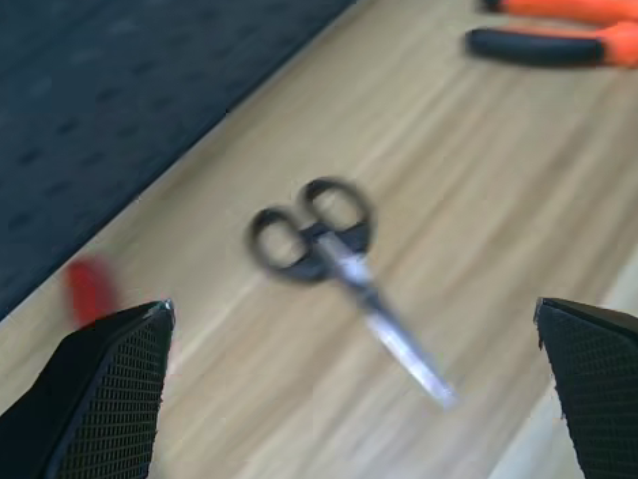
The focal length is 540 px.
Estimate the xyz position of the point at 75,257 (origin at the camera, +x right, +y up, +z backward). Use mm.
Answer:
(-136, -10, -297)

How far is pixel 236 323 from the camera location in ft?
0.856

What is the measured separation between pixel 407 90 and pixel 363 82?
0.028 metres

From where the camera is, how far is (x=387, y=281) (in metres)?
0.261

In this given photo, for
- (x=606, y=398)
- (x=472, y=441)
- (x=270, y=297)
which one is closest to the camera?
(x=606, y=398)

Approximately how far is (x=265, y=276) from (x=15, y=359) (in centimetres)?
13.6

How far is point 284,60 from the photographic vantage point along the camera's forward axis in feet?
1.157

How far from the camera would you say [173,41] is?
0.281 m

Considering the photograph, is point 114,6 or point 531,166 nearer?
point 114,6

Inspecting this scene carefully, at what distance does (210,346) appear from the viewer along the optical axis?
0.841 feet

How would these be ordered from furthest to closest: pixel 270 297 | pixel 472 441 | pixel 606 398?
1. pixel 270 297
2. pixel 472 441
3. pixel 606 398

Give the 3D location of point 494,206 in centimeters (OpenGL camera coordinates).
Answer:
(8.9, 1.7, -27.4)

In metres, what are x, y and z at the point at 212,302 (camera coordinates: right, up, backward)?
(-0.053, -0.032, -0.269)

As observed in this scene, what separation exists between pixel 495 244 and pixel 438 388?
7.8cm

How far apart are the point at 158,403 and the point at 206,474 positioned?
150 millimetres

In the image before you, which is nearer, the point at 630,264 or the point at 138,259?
the point at 630,264

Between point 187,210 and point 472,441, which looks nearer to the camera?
point 472,441

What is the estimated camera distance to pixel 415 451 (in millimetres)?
217

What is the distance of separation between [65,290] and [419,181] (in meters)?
0.197

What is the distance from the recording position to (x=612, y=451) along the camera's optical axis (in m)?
0.078

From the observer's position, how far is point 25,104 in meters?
0.239

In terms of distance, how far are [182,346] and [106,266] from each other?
7.0 cm

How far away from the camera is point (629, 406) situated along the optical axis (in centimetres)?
7.5
